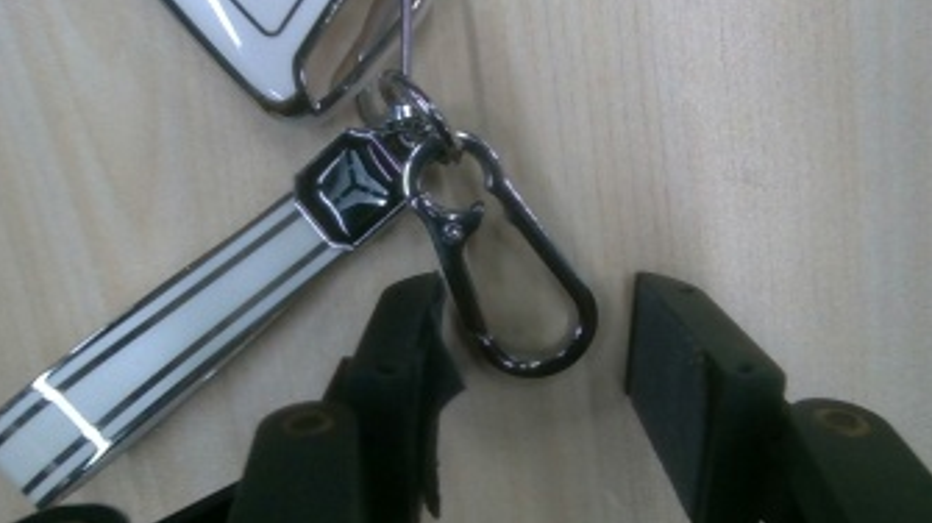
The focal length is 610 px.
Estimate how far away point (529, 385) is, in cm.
11.2
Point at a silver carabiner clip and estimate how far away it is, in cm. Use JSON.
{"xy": [449, 223], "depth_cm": 10.2}
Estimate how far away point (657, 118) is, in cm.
10.1
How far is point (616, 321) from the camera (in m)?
0.102
